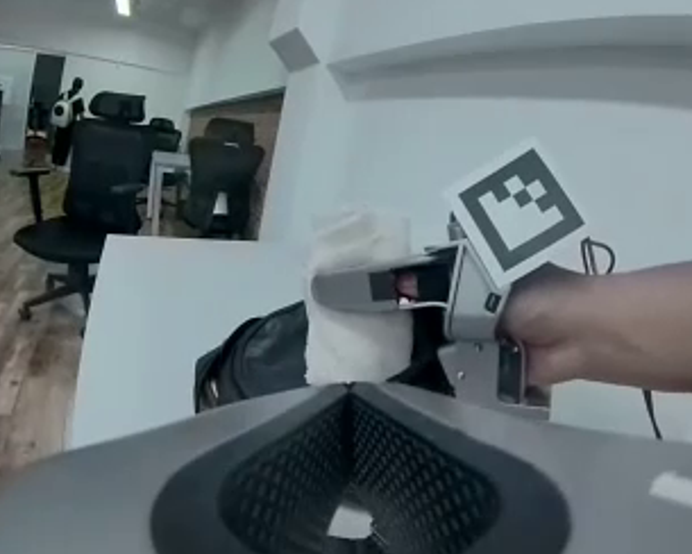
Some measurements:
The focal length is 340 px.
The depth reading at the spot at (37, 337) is 131.4 centimetres.
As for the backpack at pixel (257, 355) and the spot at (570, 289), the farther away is the backpack at pixel (257, 355).
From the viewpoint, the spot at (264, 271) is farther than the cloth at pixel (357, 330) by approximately 49.1 centimetres.
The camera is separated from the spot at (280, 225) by 182.4 centimetres.
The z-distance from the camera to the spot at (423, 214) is 124.1 centimetres.
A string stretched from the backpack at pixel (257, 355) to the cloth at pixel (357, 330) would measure 18.5 centimetres.
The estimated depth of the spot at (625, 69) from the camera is 62.3 centimetres.
